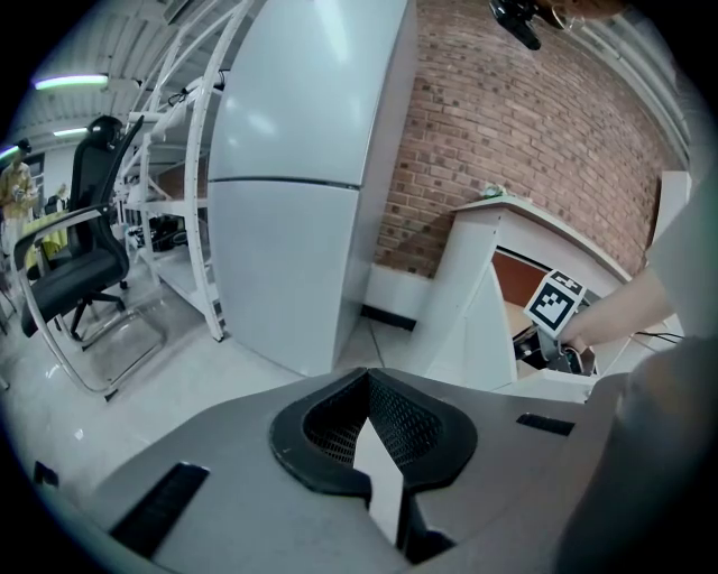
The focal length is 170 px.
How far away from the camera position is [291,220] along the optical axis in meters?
0.361

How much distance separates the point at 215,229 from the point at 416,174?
89.6cm

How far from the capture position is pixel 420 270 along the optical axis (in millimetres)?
946

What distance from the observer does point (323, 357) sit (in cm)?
52.7

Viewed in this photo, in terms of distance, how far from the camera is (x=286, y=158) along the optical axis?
0.307 meters

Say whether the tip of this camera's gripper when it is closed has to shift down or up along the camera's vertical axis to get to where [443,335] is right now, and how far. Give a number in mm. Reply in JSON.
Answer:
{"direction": "down", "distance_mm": 98}

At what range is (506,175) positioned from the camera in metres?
0.615

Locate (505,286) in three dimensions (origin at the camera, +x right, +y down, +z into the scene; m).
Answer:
(0.368, 0.005, 0.366)

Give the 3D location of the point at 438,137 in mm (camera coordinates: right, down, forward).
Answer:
(371, -733, 646)

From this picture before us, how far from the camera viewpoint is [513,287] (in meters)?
0.361

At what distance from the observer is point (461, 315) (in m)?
0.394

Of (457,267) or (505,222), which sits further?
(457,267)

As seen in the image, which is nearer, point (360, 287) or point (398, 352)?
point (360, 287)

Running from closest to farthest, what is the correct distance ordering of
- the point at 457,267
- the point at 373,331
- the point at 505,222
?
the point at 505,222
the point at 457,267
the point at 373,331

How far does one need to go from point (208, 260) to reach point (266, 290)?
33.1 centimetres

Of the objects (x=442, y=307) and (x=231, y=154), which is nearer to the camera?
(x=231, y=154)

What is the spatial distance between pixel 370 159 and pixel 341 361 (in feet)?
2.685

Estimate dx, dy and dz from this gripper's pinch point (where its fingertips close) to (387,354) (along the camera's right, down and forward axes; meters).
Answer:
(0.123, 0.326, 0.764)

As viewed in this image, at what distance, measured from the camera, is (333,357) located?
0.544 meters

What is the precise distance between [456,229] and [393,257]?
386mm

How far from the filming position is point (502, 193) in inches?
22.92

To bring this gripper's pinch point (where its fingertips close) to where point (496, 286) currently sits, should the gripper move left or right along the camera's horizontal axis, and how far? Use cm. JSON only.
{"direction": "right", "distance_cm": 25.6}

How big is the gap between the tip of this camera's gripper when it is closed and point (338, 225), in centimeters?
29.9

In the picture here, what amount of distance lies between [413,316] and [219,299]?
3.312 feet

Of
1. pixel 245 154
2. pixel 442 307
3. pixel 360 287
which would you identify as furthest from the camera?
pixel 360 287

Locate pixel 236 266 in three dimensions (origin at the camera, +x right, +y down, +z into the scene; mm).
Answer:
(-408, -59, 471)

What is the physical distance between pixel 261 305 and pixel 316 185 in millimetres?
407
